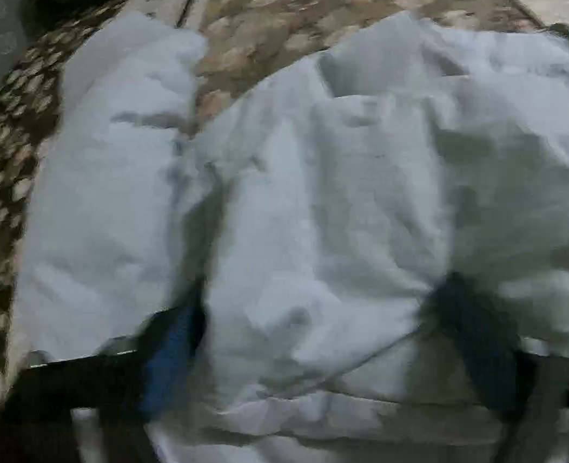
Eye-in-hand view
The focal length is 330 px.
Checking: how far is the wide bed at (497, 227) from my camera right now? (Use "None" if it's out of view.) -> None
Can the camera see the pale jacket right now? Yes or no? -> yes
